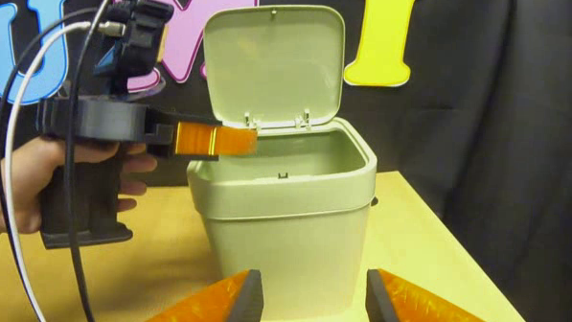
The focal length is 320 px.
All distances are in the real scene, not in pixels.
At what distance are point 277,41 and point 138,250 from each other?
0.524m

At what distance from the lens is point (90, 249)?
1.813 feet

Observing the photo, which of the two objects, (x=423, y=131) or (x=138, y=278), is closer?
(x=138, y=278)

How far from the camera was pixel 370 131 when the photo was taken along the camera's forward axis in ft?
2.355

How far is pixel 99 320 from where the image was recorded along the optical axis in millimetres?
377

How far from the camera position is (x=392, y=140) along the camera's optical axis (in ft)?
2.422

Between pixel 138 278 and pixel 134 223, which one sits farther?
pixel 134 223

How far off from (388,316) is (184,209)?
679 millimetres

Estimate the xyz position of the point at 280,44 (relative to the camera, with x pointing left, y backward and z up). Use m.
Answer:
(0.010, -0.389, 0.178)

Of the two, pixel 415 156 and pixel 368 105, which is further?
pixel 415 156

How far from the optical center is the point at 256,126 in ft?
1.496

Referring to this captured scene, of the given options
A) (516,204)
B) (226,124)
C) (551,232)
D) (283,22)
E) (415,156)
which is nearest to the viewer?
(283,22)

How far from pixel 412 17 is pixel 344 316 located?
0.649 meters

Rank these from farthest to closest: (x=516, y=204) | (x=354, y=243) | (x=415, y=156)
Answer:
(x=415, y=156), (x=516, y=204), (x=354, y=243)

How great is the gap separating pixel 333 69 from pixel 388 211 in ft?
1.214

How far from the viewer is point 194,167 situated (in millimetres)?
319

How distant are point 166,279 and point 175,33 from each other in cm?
52.6

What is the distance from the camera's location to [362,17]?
54.1 centimetres

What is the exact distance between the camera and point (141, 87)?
1.928 ft

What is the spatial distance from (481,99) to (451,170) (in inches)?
10.09

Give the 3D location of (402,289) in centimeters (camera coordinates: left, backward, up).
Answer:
(-5.0, -11.9, -6.6)

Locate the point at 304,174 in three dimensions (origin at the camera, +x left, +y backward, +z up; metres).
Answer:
(-0.031, -0.526, -0.027)

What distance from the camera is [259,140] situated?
471mm
